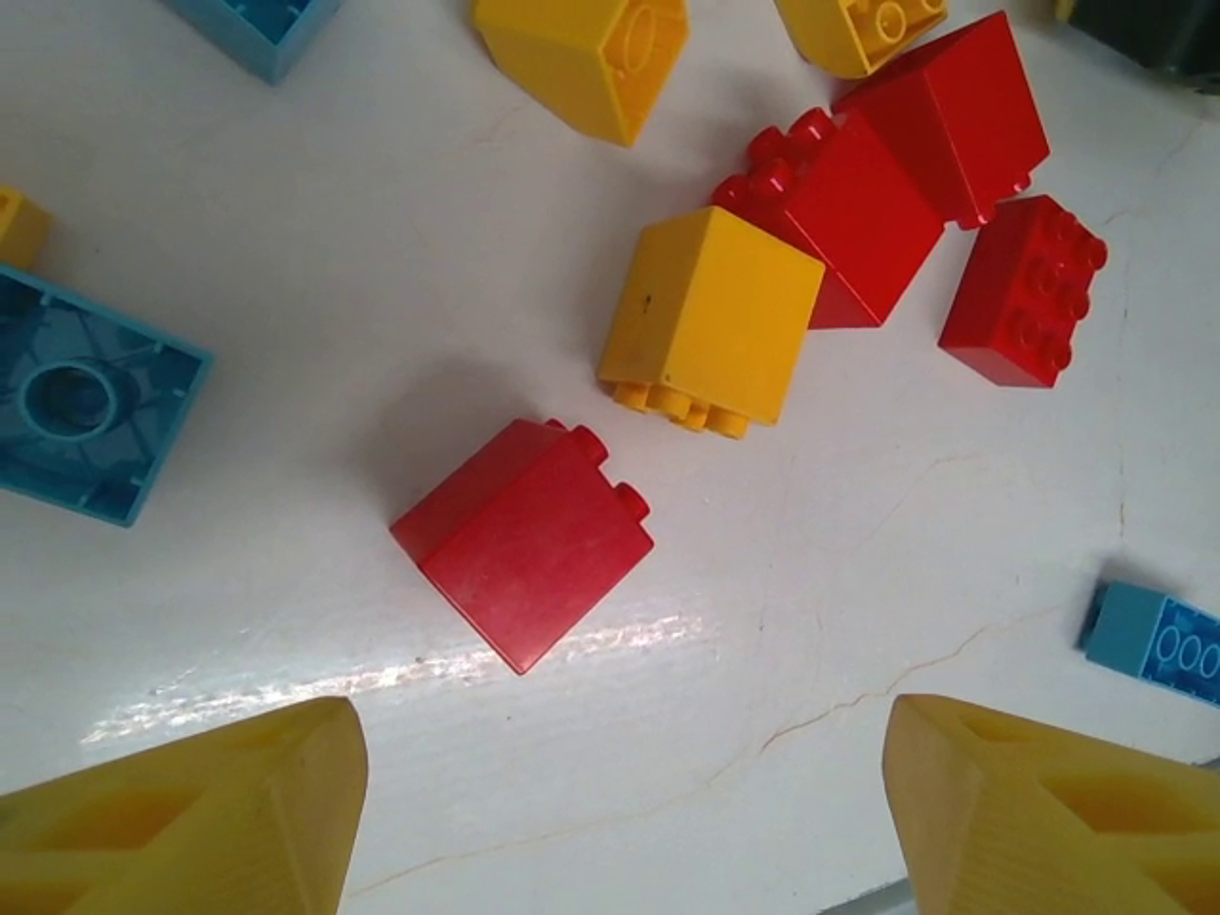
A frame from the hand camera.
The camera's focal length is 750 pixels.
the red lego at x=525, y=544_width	38 mm
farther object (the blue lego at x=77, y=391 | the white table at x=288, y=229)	the white table
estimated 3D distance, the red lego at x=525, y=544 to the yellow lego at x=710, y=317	59 mm
